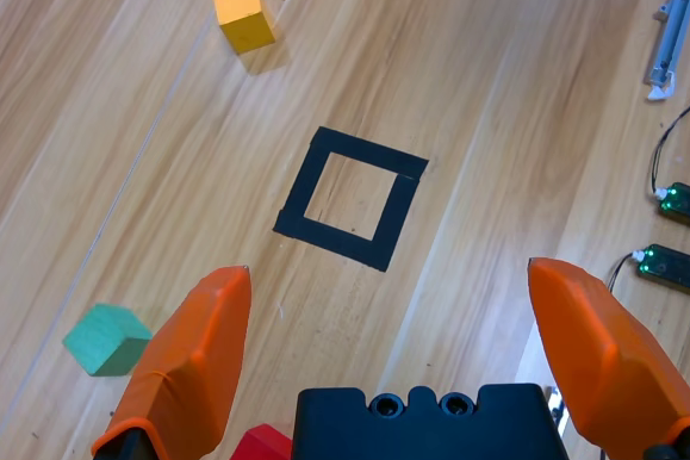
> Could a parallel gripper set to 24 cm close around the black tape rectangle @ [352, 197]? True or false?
True.
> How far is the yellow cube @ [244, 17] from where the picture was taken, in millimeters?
Approx. 406 mm.
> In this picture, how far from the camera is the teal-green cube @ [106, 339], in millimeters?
Approx. 354 mm.
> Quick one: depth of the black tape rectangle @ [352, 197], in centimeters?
Approx. 39.5 cm.
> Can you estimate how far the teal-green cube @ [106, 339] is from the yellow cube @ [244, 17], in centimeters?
Approx. 29.1 cm.
